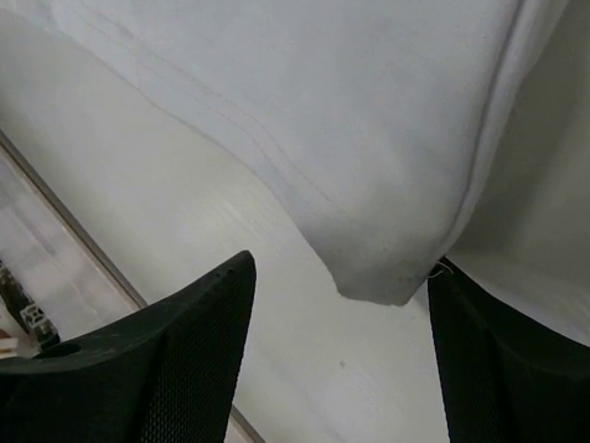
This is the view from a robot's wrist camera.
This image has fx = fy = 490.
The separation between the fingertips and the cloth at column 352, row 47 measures 64mm.
